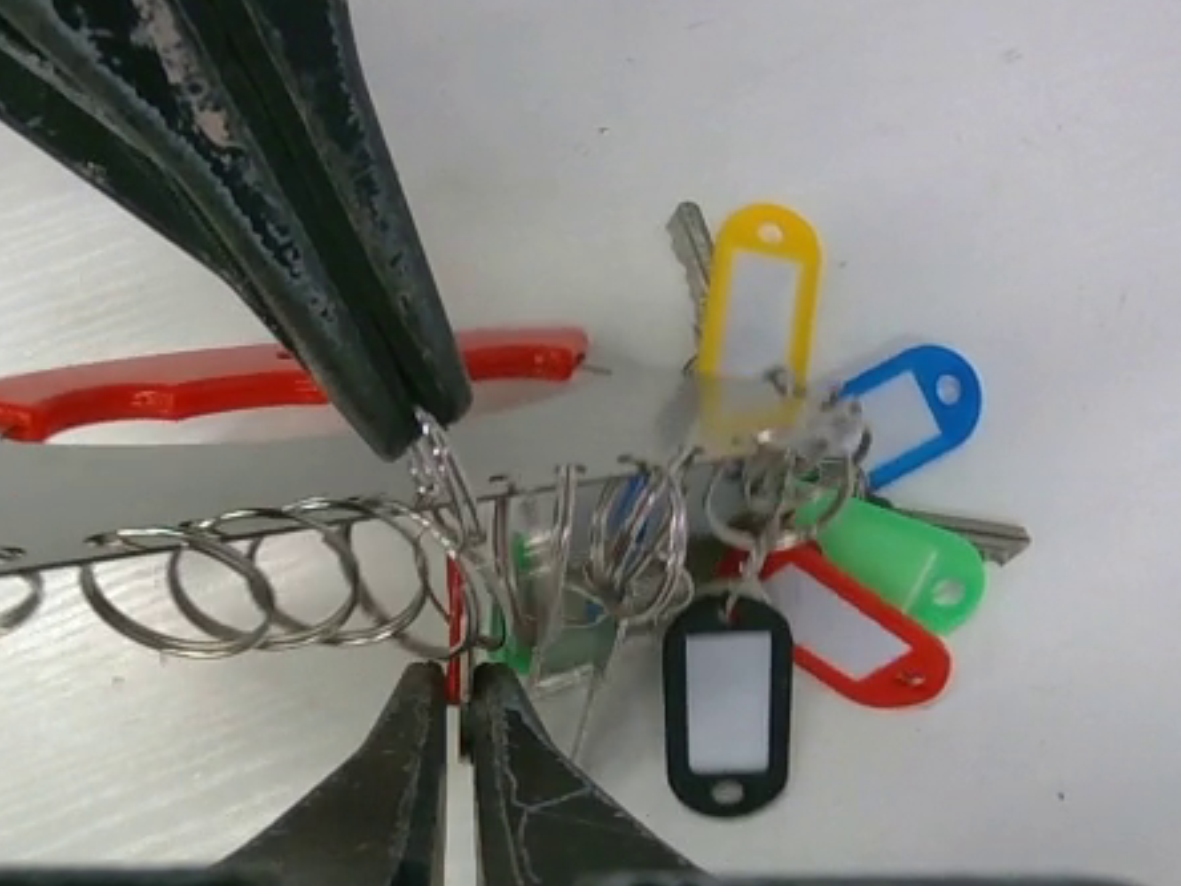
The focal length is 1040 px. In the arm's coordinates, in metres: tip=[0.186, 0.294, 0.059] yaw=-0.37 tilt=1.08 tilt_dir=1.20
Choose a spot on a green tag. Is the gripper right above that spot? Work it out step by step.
Green tag: pixel (921, 568)
Spot straight below the gripper: (466, 704)
Error right in the image ~ 0.084 m
Error up in the image ~ 0.024 m
Image right, in the arm's axes = (cos(yaw), sin(yaw)) = (cos(-0.37), sin(-0.37)) = (0.932, -0.362)
Image up, in the arm's axes = (-sin(yaw), cos(yaw)) = (0.362, 0.932)
Move = error right * image right + error up * image up = 0.084 * (0.932, -0.362) + 0.024 * (0.362, 0.932) = (0.087, -0.008) m
Goal = tip + move = (0.186, 0.294) + (0.087, -0.008) = (0.273, 0.286) m
Distance to move = sqrt(0.087**2 + (-0.008)**2) = 0.087 m
Lined up (within 0.02 m)? 0.087 >= 0.02, so no
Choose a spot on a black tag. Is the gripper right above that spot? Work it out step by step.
Black tag: pixel (727, 647)
Spot straight below the gripper: (466, 704)
Error right in the image ~ 0.047 m
Error up in the image ~ 0.009 m
Image right, in the arm's axes = (cos(yaw), sin(yaw)) = (cos(-0.37), sin(-0.37)) = (0.932, -0.362)
Image up, in the arm's axes = (-sin(yaw), cos(yaw)) = (0.362, 0.932)
Move = error right * image right + error up * image up = 0.047 * (0.932, -0.362) + 0.009 * (0.362, 0.932) = (0.047, -0.009) m
Goal = tip + move = (0.186, 0.294) + (0.047, -0.009) = (0.233, 0.285) m
Distance to move = sqrt(0.047**2 + (-0.009)**2) = 0.048 m
Lined up (within 0.02 m)? 0.048 >= 0.02, so no
